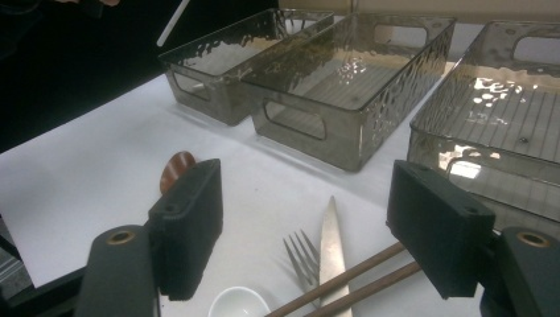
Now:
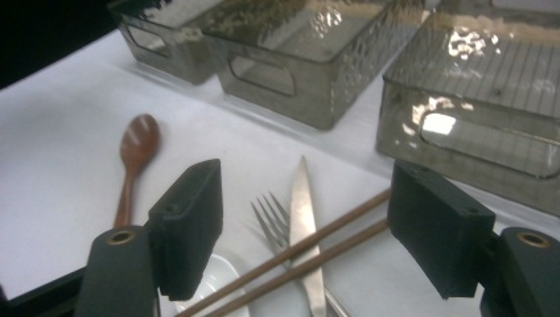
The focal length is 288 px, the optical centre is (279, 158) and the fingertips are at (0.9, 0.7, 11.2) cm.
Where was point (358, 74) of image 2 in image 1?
[385, 121]
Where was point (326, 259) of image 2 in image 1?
[356, 300]
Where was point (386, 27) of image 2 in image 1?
[411, 77]
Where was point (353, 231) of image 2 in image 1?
[382, 272]
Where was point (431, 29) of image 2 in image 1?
[454, 79]
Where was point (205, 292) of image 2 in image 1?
out of view
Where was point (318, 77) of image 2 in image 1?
[348, 123]
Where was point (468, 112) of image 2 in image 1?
[495, 161]
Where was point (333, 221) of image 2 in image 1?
[362, 261]
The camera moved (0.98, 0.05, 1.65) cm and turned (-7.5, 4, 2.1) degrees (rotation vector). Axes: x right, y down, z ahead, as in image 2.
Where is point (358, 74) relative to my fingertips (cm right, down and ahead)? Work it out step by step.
In image 1: (385, 121)
Lens distortion: small
With the camera's turn undone = (385, 121) rotated by (7.5, -4, -2.1) degrees = (363, 80)
Parallax in y = 80 - 74 = 6 px, too small to triangulate
Estimated depth: about 28.2 cm
Right of the camera = (x - centre x) * depth / focal length = (358 - 279) * 28.2 / 288 = 7.7 cm
Down from the camera = (y - centre y) * depth / focal length = (74 - 158) * 28.2 / 288 = -8.2 cm
From the fingertips = (right, down, depth) - fingertips = (7.7, -8.2, 28.2) - (0.9, 0.7, 11.2) = (6.8, -8.9, 17.0) cm
Is that point where the fingertips would close? no
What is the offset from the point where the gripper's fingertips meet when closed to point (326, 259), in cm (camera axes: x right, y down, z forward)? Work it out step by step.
In image 1: (356, 300)
Lens distortion: small
With the camera's turn undone = (356, 300) rotated by (7.5, -4, -2.1) degrees = (336, 252)
Parallax in x = 336 - 326 = 10 px
Pixels from centre = 336 - 279 = 57 px
Depth = (focal length * move right - pixels from centre * move ahead) / parallax = (288 * 0.98 - 57 * 1.65) / 10 = (282.24 - 94.05) / 10 = 188.19 / 10 = 18.8 cm
Right of the camera = (x - centre x) * depth / focal length = (326 - 279) * 18.8 / 288 = 3.1 cm
Down from the camera = (y - centre y) * depth / focal length = (259 - 158) * 18.8 / 288 = 6.6 cm
From the fingertips = (right, down, depth) - fingertips = (3.1, 6.6, 18.8) - (0.9, 0.7, 11.2) = (2.2, 5.9, 7.6) cm
Is that point where the fingertips would close? no
